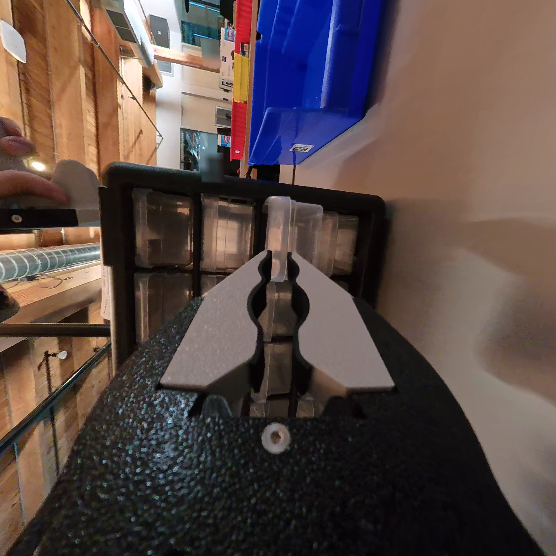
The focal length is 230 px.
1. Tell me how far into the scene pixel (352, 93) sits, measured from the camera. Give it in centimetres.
23 centimetres.
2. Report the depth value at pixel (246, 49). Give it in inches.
That's 67 inches.
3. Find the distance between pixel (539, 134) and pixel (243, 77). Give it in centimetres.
The distance is about 206 centimetres.
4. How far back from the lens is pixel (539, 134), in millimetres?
102 millimetres or so.
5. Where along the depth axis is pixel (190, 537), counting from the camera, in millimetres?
About 38 millimetres.
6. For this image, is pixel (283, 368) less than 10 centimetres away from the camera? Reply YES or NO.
NO
